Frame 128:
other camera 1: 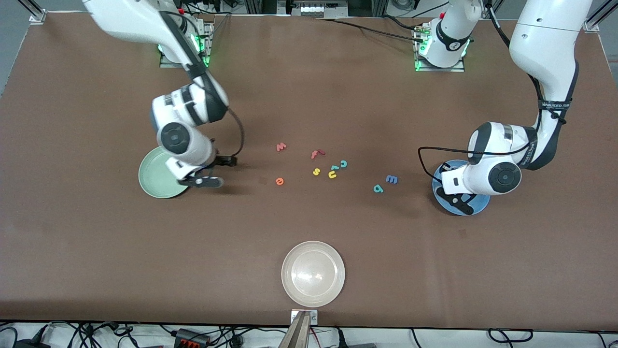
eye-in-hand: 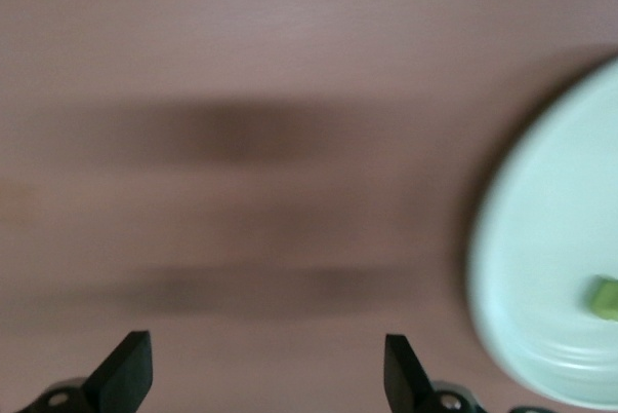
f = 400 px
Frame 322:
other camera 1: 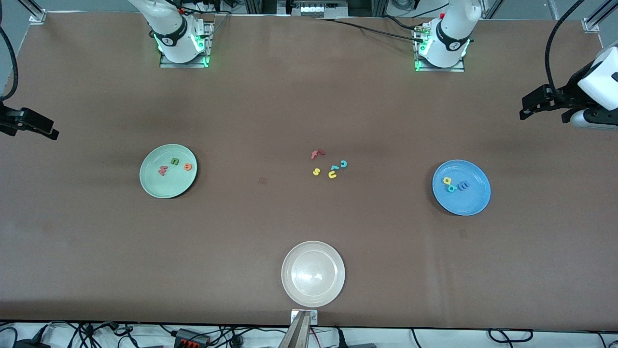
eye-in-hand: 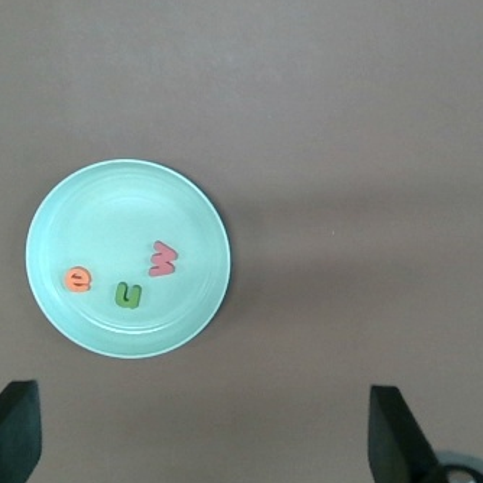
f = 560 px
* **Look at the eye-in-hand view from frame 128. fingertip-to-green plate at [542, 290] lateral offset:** right 14.6 cm
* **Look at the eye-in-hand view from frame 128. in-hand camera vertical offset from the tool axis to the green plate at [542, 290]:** up 0.3 cm
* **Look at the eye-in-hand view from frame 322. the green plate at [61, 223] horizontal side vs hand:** left
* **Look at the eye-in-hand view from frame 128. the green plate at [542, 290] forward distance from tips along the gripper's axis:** 5.2 cm
